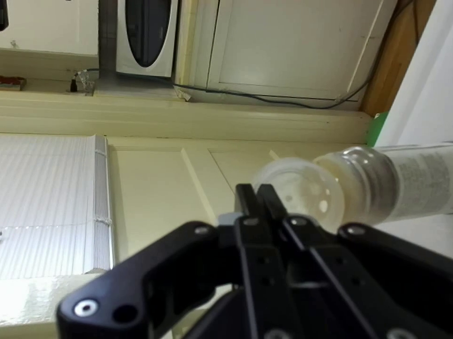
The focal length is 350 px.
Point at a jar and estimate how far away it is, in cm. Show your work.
Pixel: (428, 181)
Endpoints: (368, 147), (379, 223)
Apparent size = √((379 − 368)² + (223 − 147)²) = 77 px
Real size ≈ 4.3 cm
Depth = focal length × real size / apparent size = 350 × 4.3 / 77 = 19.5 cm
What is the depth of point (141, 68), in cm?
167.6
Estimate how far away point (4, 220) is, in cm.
81.8
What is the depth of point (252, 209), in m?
0.137
